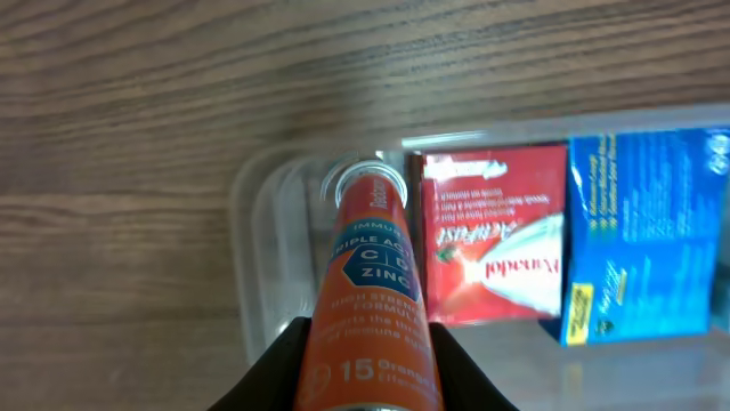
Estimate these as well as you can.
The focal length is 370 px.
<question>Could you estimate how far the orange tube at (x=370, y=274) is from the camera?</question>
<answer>~9.1 centimeters.</answer>
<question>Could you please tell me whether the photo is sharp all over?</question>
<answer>No, the photo is rather soft and blurry, especially toward the edges.</answer>
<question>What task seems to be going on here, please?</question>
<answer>Moving a tube into or out of a container</answer>
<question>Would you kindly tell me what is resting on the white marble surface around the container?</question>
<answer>The surface is brown wood grain, not white marble.</answer>
